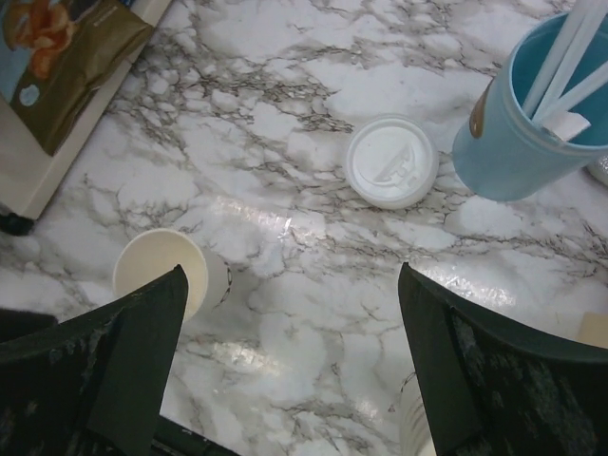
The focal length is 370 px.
**Question:** The white lid seen at (391, 165): how wide in centimetres?
**Answer:** Looks like 9.7 cm.

**Question:** Now determine: the light-blue mug or the white lid seen at (391, 165), which is farther from the camera?
**Answer:** That would be the white lid.

